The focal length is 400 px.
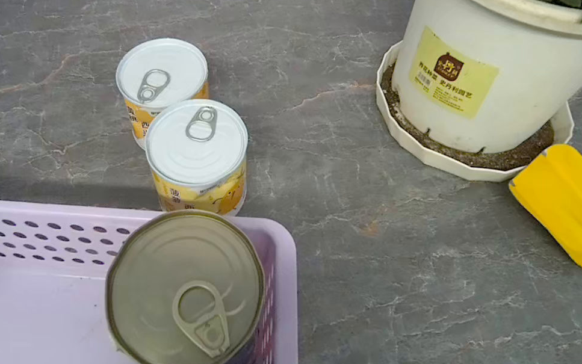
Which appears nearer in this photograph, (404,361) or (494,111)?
(404,361)

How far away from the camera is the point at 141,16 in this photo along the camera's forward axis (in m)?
0.448

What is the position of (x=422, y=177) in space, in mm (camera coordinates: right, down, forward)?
(108, -3, 368)

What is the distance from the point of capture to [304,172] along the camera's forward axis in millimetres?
357

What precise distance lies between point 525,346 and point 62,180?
369 mm

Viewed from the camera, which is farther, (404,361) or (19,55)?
(19,55)

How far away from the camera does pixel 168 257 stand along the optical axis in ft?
0.619

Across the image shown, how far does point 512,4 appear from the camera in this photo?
0.261 meters

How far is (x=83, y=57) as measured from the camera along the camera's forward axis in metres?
0.405

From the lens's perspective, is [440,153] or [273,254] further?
[440,153]

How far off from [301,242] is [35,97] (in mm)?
293

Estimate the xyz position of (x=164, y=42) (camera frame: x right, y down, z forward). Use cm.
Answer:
(-11.0, -11.2, 33.7)

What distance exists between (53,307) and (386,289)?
0.242 metres

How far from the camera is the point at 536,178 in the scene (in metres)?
0.353

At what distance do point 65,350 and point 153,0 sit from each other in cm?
37.3

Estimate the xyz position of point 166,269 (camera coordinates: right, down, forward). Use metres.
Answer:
(-0.060, 0.039, 0.185)

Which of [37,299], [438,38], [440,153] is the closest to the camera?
[37,299]

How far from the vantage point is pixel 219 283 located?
18.6cm

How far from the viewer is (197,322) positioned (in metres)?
0.173

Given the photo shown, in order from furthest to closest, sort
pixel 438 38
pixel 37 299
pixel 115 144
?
pixel 115 144, pixel 438 38, pixel 37 299

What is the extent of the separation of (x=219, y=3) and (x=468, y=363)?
1.348 ft

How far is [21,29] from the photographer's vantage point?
0.419 metres

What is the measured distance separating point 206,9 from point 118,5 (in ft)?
0.345
